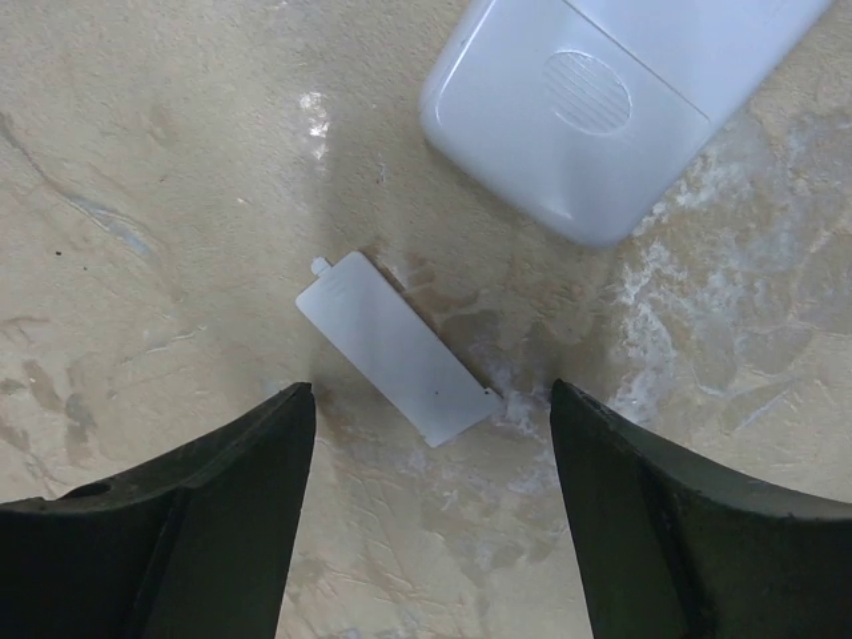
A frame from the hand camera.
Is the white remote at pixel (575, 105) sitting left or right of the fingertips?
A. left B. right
B
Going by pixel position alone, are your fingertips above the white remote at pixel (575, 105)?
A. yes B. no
B
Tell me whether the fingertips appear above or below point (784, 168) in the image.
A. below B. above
A
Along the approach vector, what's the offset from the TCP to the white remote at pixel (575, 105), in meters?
0.015 meters
